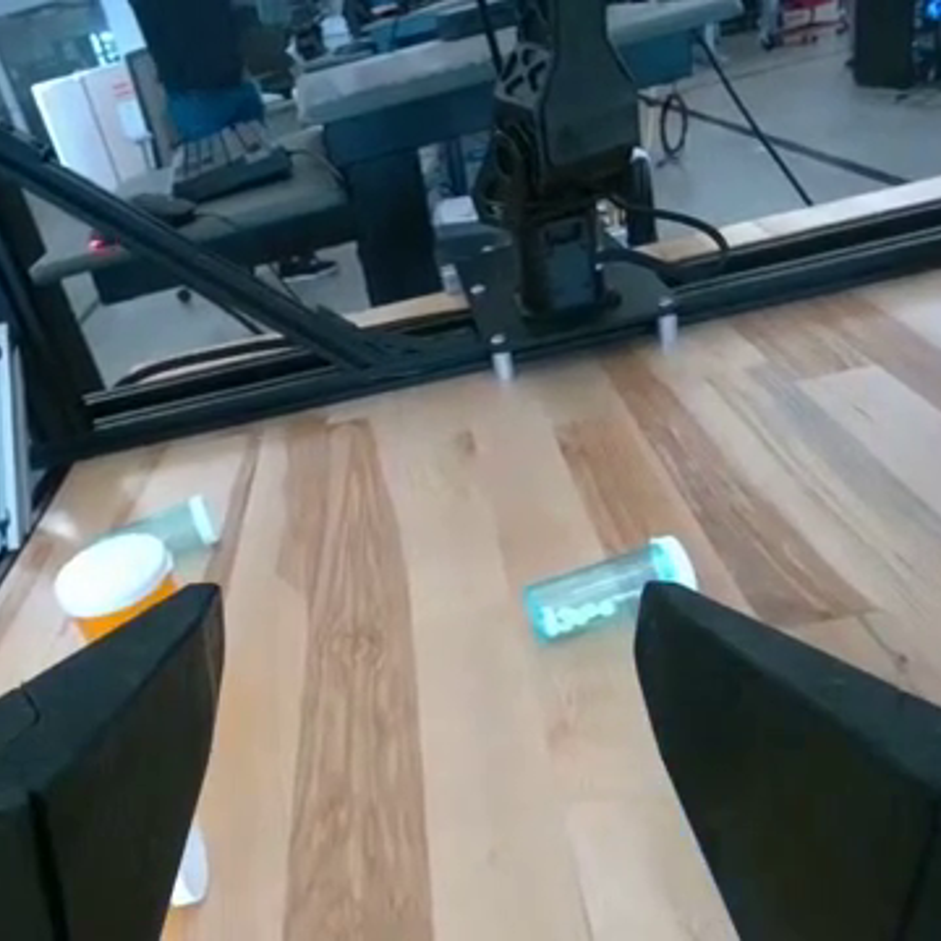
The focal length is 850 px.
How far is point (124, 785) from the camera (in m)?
0.072
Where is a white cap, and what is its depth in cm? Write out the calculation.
Location: (116, 573)
Endpoints: (58, 601), (166, 548)
Size in pixels = sqrt((166 - 58)**2 + (601 - 548)**2) = 120 px
Actual size ~ 4.5 cm
Depth = focal length * actual size / size in pixels = 850 * 4.5 / 120 = 31.9 cm
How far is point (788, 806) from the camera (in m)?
0.075
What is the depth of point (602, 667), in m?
0.314
